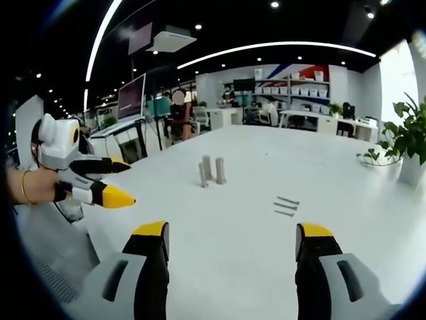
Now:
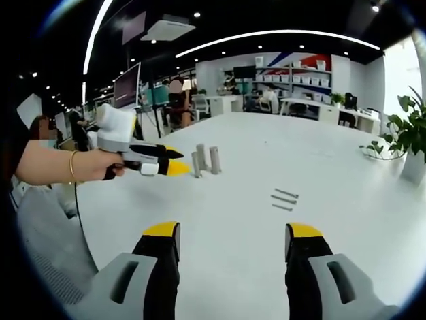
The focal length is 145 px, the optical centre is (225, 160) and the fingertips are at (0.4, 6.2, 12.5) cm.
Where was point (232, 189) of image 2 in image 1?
[237, 197]
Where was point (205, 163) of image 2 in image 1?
[211, 173]
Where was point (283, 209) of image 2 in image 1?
[285, 214]
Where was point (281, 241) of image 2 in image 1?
[287, 243]
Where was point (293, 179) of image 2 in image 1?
[293, 187]
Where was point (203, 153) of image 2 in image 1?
[209, 164]
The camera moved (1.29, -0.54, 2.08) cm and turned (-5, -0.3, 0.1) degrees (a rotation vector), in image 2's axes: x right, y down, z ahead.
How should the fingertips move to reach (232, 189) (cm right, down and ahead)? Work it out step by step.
Same point in image 1: (237, 197)
Lens distortion: small
With the camera's turn undone = (237, 197) rotated by (5, 0.3, -0.1) degrees = (238, 184)
Disparity in x = 238 - 232 = 6 px, too small to triangulate
Estimated depth ≈ 29.2 cm
Right of the camera = (x - centre x) · depth / focal length = (232 - 225) · 29.2 / 145 = 1.4 cm
Down from the camera = (y - centre y) · depth / focal length = (189 - 160) · 29.2 / 145 = 5.8 cm
From the fingertips = (right, down, depth) - fingertips = (1.4, 5.8, 29.2) - (0.4, 6.2, 12.5) = (1.0, -0.4, 16.7) cm
Between the fingers? no
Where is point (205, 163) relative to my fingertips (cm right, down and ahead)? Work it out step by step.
Same point in image 1: (211, 173)
Lens distortion: small
With the camera's turn undone = (211, 173) rotated by (5, 0.3, -0.1) degrees = (212, 160)
Disparity in x = 212 - 205 = 7 px, too small to triangulate
Estimated depth ≈ 36.9 cm
Right of the camera ≈ -5.1 cm
Down from the camera ≈ 0.6 cm
From the fingertips = (right, down, depth) - fingertips = (-5.1, 0.6, 36.9) - (0.4, 6.2, 12.5) = (-5.5, -5.6, 24.4) cm
Between the fingers? no
